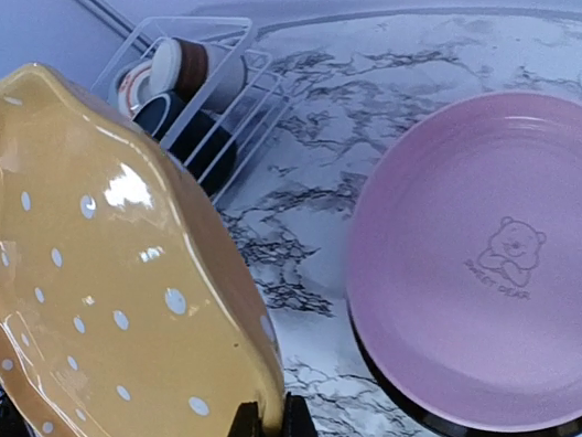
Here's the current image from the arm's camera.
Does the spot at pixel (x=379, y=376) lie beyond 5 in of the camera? yes
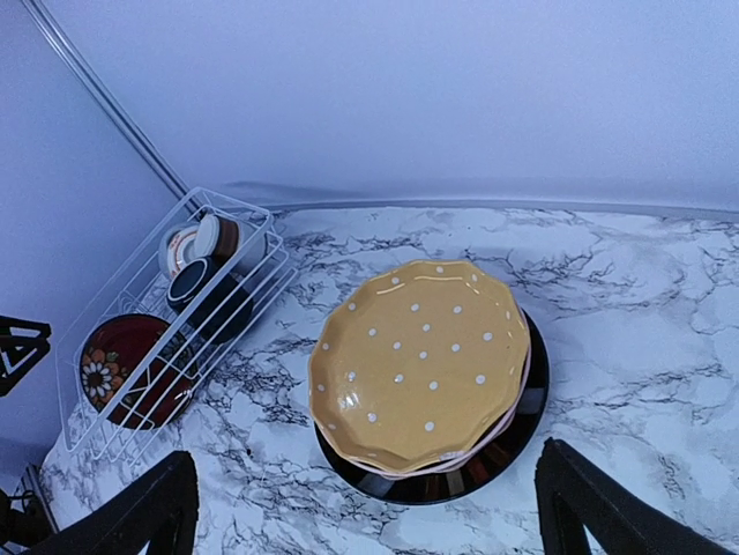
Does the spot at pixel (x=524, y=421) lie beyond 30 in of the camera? no
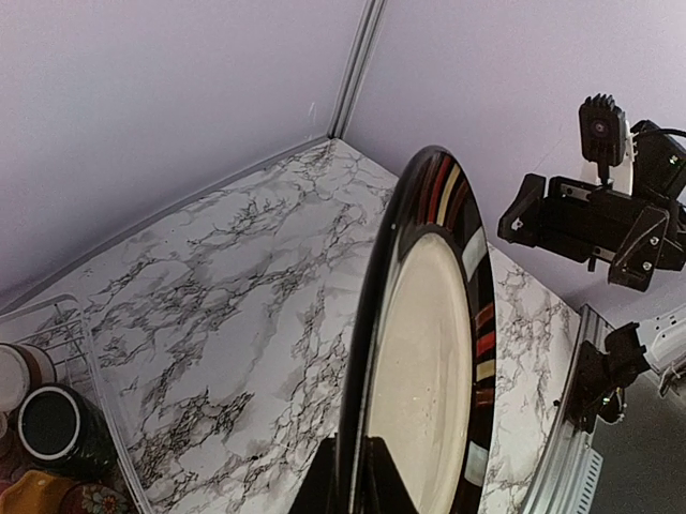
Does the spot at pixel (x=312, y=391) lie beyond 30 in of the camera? no
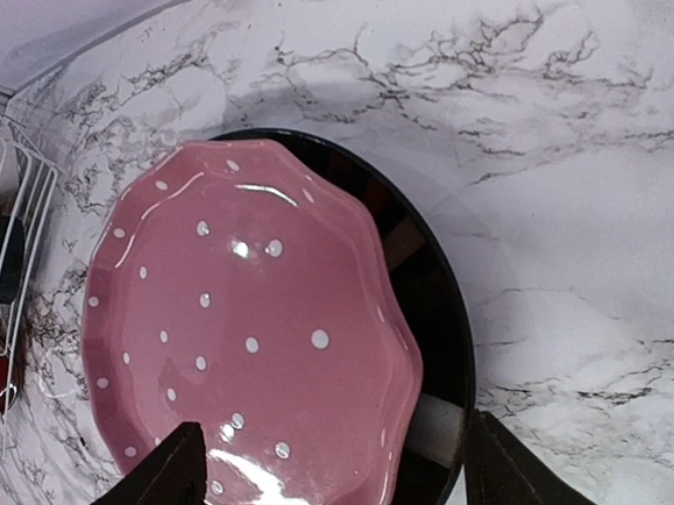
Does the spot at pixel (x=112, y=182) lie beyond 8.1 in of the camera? yes
